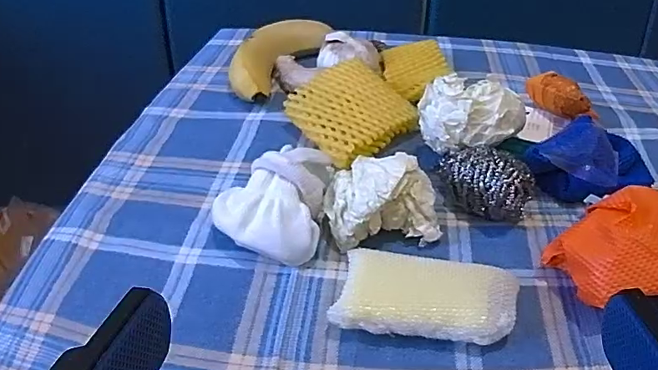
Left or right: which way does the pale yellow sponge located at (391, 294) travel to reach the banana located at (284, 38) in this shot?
left

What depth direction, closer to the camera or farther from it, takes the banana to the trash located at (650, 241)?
closer

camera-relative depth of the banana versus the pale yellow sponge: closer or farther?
farther

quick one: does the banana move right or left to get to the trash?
right

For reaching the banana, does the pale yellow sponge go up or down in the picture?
up

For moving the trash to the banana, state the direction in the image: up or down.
up

